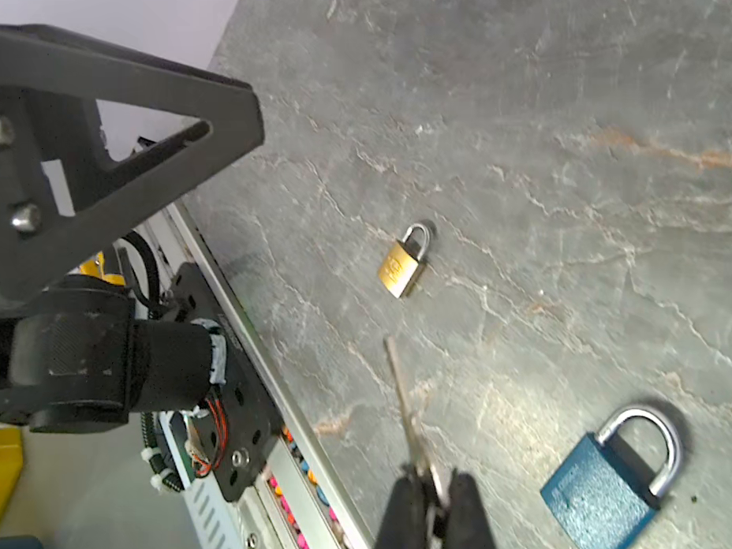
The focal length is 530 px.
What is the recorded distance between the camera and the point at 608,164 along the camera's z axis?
0.805ft

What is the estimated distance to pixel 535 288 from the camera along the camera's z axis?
0.875 ft

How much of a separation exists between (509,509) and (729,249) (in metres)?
0.152

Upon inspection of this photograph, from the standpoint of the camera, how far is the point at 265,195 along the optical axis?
17.98 inches

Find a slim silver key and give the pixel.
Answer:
(405, 404)

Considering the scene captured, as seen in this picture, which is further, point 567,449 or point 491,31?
point 491,31

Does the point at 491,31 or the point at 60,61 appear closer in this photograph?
the point at 60,61

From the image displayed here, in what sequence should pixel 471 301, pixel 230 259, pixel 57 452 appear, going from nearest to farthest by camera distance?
pixel 471 301 < pixel 230 259 < pixel 57 452

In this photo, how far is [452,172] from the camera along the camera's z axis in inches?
12.40

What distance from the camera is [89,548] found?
0.563m

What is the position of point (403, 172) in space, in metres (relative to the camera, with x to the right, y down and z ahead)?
(0.027, -0.064, 0.345)

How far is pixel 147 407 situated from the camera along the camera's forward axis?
40.9 centimetres

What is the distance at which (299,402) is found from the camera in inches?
15.24

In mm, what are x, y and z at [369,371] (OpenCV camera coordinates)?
(5, 55, 344)

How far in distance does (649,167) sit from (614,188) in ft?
0.060

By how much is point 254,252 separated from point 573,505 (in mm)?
308

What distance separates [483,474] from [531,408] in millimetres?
42

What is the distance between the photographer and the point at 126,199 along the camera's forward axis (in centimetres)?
15.6
